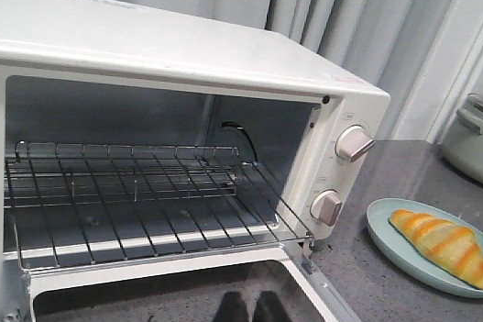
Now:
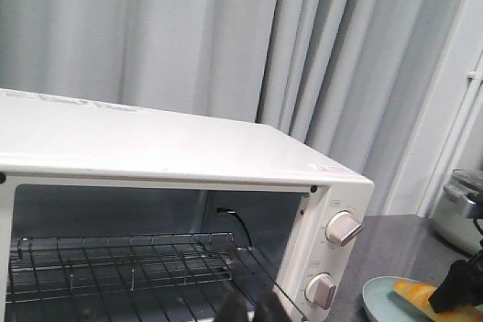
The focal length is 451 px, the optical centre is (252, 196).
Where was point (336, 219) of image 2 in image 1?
[348, 134]
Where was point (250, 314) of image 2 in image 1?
[254, 227]
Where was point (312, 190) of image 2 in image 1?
[325, 101]
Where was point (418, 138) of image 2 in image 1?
[435, 57]
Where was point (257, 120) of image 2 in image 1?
[266, 28]
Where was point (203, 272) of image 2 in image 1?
[208, 187]
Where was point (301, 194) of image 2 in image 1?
[313, 106]
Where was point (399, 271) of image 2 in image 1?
[404, 194]
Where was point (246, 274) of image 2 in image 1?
[251, 190]
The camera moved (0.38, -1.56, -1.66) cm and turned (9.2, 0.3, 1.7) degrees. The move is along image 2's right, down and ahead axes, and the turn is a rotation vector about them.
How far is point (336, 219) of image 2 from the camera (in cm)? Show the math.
Same point in image 1: (348, 134)
Lens distortion: small
Corrected for the turn = (348, 134) rotated by (-9.2, -0.3, -1.7) degrees = (344, 204)
Shift in y = 204 − 219 = -15 px
Pixels from centre = 204 − 196 = 8 px
Depth = (focal length × move down − pixels from centre × move ahead) ÷ shift = (451 × (-1.56) − 8 × (-1.66)) ÷ (-15) = (-703.56 − (-13.28)) ÷ (-15) = -690.28 ÷ (-15) = 46.0 cm
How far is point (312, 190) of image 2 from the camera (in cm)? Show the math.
Same point in image 1: (325, 101)
Lens distortion: small
Corrected for the turn = (325, 101) rotated by (-9.2, -0.3, -1.7) degrees = (319, 173)
Shift in y = 173 − 190 = -17 px
Pixels from centre = 173 − 196 = -23 px
Depth = (focal length × move down − pixels from centre × move ahead) ÷ shift = (451 × (-1.56) − (-23) × (-1.66)) ÷ (-17) = (-703.56 − 38.18) ÷ (-17) = -741.74 ÷ (-17) = 43.6 cm
